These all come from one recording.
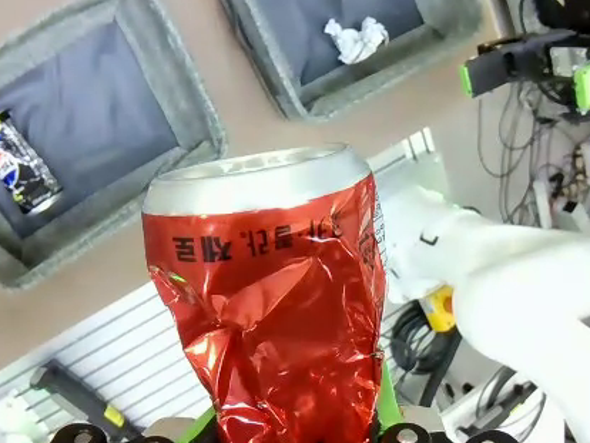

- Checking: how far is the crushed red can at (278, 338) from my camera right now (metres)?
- 0.103m, roughly.
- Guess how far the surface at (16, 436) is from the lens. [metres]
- 0.699m or so.
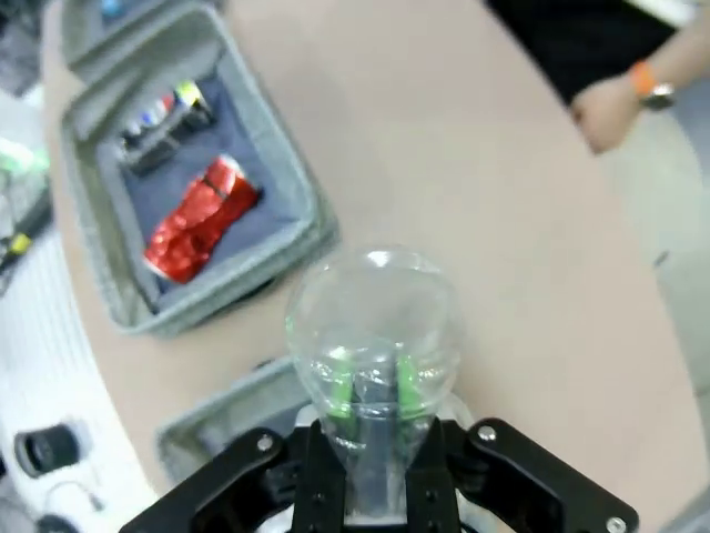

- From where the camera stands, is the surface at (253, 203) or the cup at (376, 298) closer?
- The cup at (376, 298), it seems.
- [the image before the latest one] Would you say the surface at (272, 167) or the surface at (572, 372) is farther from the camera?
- The surface at (572, 372) is further away.
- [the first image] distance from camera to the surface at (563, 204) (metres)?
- It's 2.090m away.
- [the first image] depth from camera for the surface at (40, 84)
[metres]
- It's about 0.493m away.
